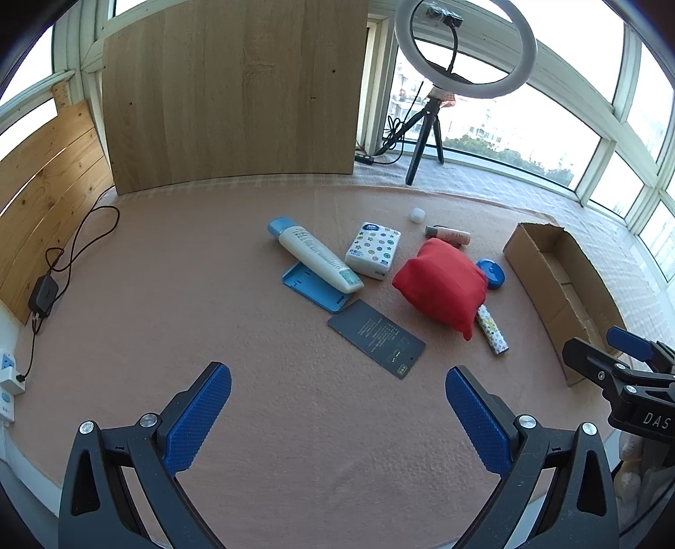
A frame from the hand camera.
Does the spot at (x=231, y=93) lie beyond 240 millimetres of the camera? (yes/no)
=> yes
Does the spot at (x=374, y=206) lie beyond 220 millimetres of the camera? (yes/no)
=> yes
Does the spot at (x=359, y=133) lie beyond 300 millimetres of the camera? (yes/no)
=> yes
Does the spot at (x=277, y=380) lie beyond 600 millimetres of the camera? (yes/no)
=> no
